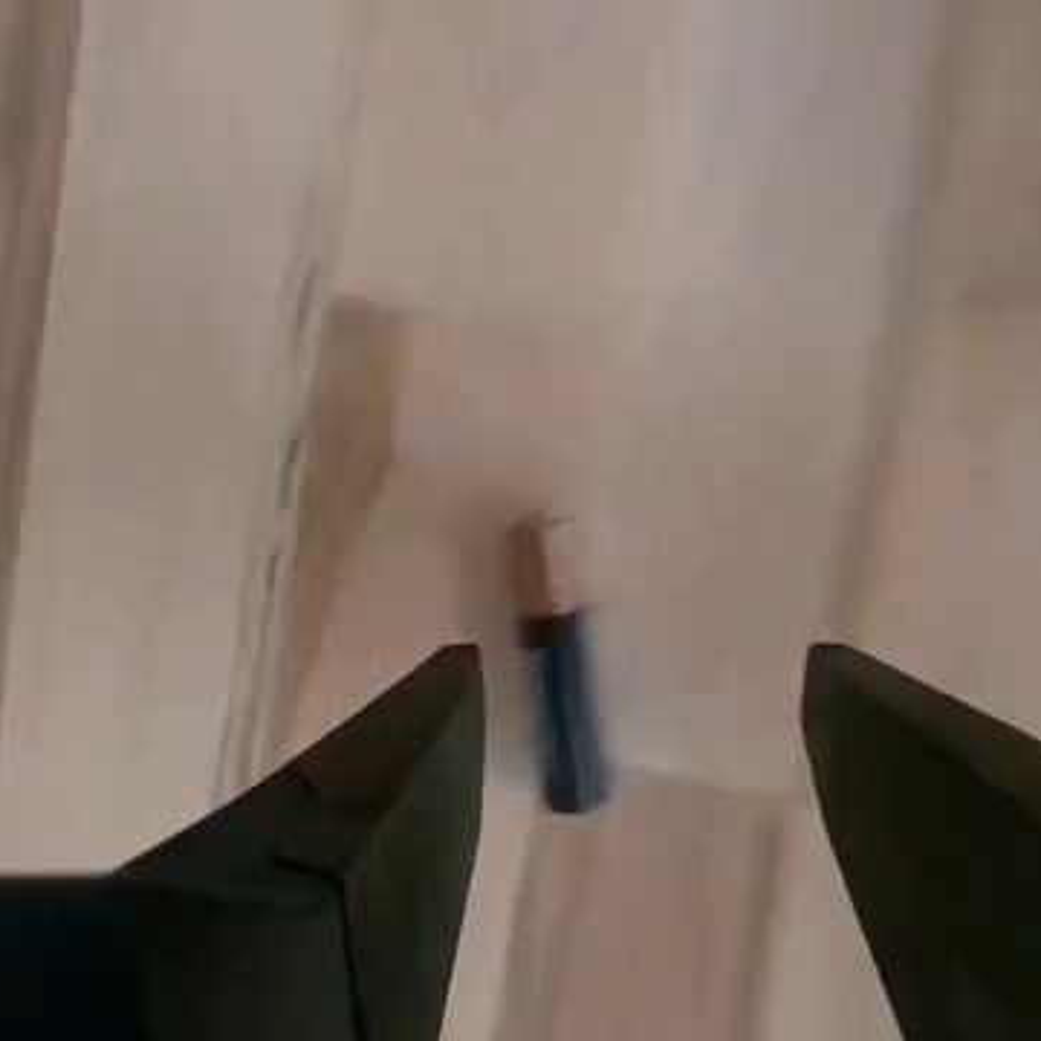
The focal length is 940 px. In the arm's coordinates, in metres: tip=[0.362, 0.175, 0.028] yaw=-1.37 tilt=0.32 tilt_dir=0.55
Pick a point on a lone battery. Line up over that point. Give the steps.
Lone battery: pixel (553, 663)
Spot straight below the gripper: (665, 624)
Offset right in the picture ≈ -0.017 m
Offset up in the picture ≈ -0.006 m
Picture right, in the arm's axes = (cos(yaw), sin(yaw)) = (cos(-1.37), sin(-1.37)) = (0.199, -0.980)
Picture up, in the arm's axes = (-sin(yaw), cos(yaw)) = (0.980, 0.199)
Move = offset right * picture right + offset up * picture up = -0.017 * (0.199, -0.980) + (-0.006) * (0.980, 0.199) = (-0.009, 0.015) m
Target = tip + move = (0.362, 0.175) + (-0.009, 0.015) = (0.353, 0.190) m
Distance to move = sqrt((-0.009)^2 + 0.015^2) = 0.017 m
Lined up to begin with (within 0.02 m)? 0.017 < 0.02, so yes
